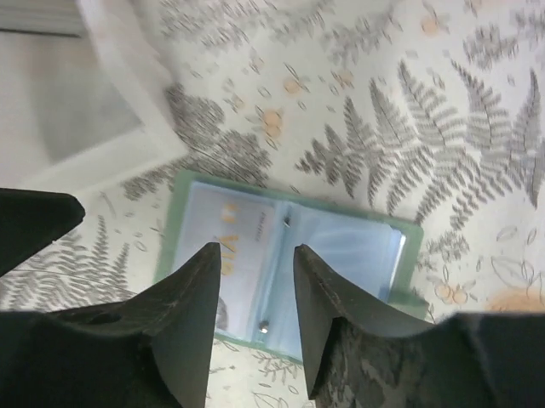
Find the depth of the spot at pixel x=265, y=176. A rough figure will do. 0.24 metres from the camera.
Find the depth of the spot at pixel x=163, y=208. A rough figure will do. 0.25 metres from the camera.
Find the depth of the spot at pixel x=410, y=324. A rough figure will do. 0.07 metres from the camera.
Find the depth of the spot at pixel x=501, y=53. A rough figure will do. 0.22 metres from the camera.
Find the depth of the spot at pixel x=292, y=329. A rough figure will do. 0.23 metres from the camera.
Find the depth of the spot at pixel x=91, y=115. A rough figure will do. 0.25 metres from the camera.
